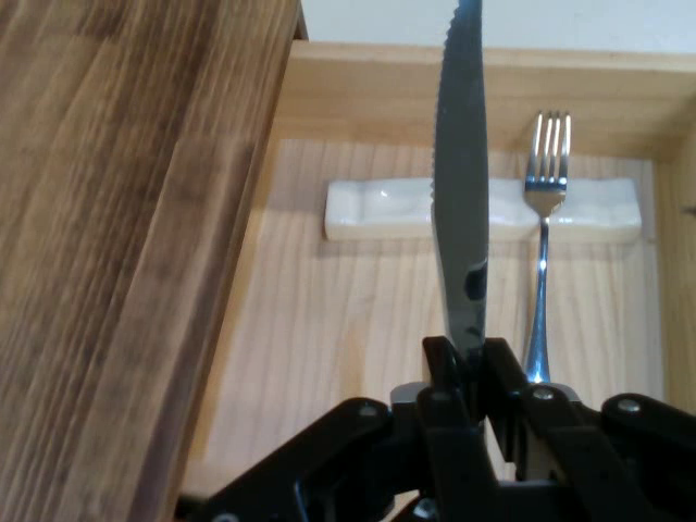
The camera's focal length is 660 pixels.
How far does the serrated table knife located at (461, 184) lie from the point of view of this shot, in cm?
15.0 centimetres.
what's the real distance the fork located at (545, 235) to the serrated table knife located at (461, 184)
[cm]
31.5 centimetres.
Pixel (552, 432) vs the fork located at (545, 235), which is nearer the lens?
Pixel (552, 432).
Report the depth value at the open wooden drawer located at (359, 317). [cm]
44.8 centimetres.
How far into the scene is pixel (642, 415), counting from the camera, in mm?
131 millimetres.
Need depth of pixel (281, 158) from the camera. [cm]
52.0 centimetres.
